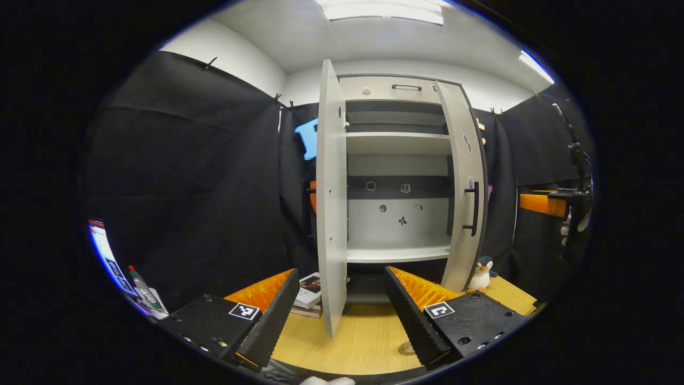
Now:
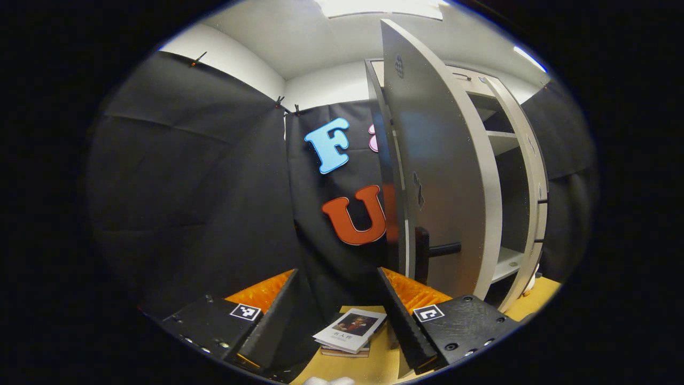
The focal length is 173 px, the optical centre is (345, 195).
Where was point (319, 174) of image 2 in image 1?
[303, 160]
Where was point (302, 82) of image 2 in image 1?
[302, 77]
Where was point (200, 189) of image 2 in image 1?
[210, 166]
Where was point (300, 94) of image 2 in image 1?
[297, 89]
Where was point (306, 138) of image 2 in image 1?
[296, 130]
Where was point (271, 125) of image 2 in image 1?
[268, 118]
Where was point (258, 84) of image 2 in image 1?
[260, 81]
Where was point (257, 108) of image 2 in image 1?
[257, 104]
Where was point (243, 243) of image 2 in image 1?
[237, 209]
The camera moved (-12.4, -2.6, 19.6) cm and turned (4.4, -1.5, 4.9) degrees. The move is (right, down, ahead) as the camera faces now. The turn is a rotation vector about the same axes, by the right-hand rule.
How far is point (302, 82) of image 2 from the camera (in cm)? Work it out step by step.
Match in image 1: (302, 77)
Lens distortion: too large to triangulate
Depth by eye: about 129.7 cm
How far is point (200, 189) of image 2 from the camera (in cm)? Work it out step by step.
Match in image 1: (210, 166)
Lens distortion: too large to triangulate
Depth by eye: about 42.5 cm
